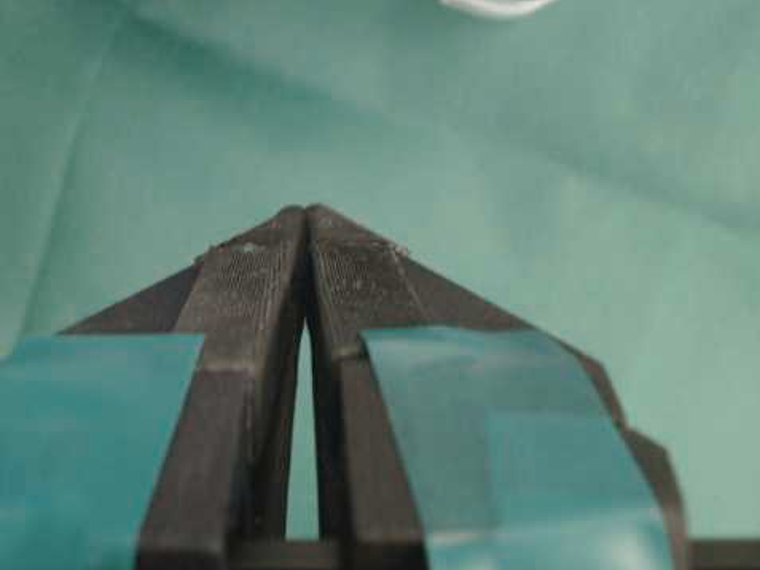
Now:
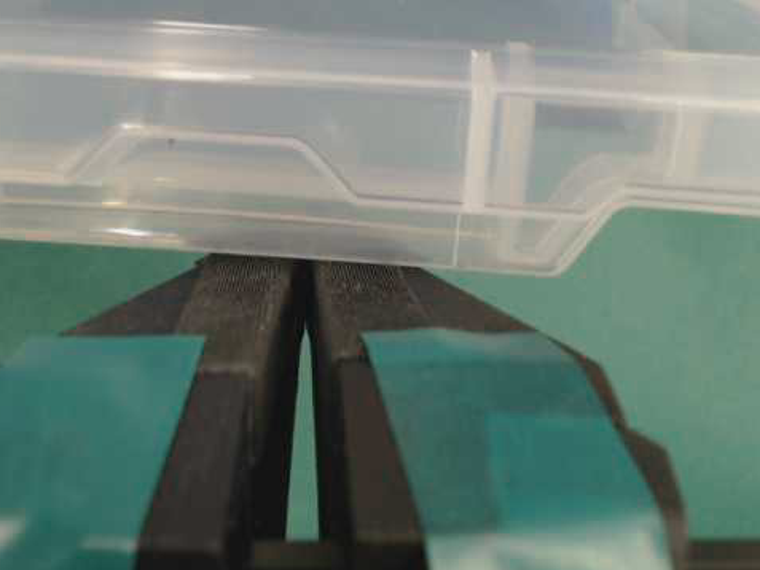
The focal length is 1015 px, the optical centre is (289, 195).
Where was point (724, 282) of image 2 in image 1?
[533, 268]
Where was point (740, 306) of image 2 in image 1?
[543, 294]
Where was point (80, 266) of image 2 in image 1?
out of view
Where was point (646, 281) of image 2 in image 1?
[468, 249]
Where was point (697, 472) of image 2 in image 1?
hidden
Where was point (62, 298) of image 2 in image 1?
out of view
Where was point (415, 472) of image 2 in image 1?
on the gripper
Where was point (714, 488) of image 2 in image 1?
hidden
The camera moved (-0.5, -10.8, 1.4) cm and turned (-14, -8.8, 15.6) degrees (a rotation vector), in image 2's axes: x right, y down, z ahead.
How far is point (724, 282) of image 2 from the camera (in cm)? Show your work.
In image 1: (533, 268)
Lens distortion: small
Without the rotation = (533, 268) rotated by (14, 8.8, -15.6) degrees = (688, -78)
Parallax in y = -78 − 282 = -360 px
Pixels from centre = -78 − 195 = -273 px
Depth = (focal length × move down − pixels from centre × move ahead) ÷ parallax = (1015 × (-10.8) − (-273) × 1.4) ÷ (-360) = (-10962 − (-382.2)) ÷ (-360) = -10579.8 ÷ (-360) = 29.4 cm
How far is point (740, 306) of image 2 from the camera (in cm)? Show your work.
In image 1: (543, 294)
Lens distortion: small
Without the rotation = (543, 294) rotated by (14, 8.8, -15.6) degrees = (705, -54)
Parallax in y = -54 − 306 = -360 px
Pixels from centre = -54 − 195 = -249 px
Depth = (focal length × move down − pixels from centre × move ahead) ÷ parallax = (1015 × (-10.8) − (-249) × 1.4) ÷ (-360) = (-10962 − (-348.6)) ÷ (-360) = -10613.4 ÷ (-360) = 29.5 cm
